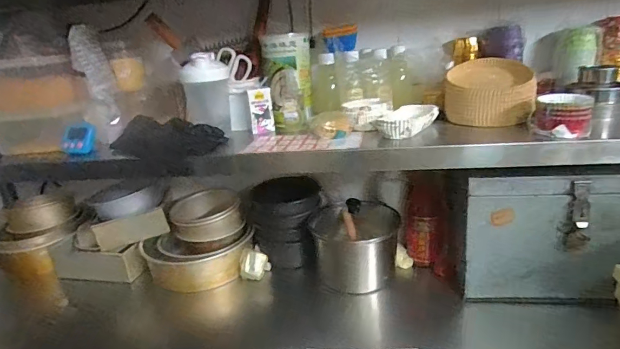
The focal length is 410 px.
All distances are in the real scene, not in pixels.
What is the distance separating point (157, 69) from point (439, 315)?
2.758 feet

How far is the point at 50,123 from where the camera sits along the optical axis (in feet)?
2.726

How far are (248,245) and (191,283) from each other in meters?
0.146

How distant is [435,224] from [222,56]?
0.551 meters

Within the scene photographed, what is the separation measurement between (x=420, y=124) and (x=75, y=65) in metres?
0.654

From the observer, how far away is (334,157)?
940mm

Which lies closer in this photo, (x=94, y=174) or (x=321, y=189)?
(x=94, y=174)

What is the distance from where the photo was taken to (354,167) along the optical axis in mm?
946

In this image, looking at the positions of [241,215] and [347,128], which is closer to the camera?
[347,128]

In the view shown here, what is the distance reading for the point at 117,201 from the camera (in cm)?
92.1

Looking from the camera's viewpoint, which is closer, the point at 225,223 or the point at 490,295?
the point at 490,295

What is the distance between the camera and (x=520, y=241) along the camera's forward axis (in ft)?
2.321

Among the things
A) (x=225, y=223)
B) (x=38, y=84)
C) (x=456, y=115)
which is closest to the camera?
(x=456, y=115)

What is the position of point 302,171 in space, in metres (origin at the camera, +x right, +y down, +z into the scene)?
(-0.018, -0.007, 0.937)

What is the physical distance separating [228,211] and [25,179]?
55.3 centimetres

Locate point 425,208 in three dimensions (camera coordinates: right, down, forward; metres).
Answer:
(0.241, 0.072, 0.851)

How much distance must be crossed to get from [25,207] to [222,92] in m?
0.628

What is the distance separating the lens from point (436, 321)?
0.853 meters

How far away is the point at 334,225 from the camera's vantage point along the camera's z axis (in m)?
0.962

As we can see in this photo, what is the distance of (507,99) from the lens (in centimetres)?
69.6

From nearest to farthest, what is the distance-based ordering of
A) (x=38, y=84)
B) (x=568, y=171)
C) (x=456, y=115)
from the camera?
(x=568, y=171) → (x=456, y=115) → (x=38, y=84)

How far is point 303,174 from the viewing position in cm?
94.0

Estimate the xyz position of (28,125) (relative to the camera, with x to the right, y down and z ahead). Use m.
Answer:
(-0.577, -0.100, 0.835)
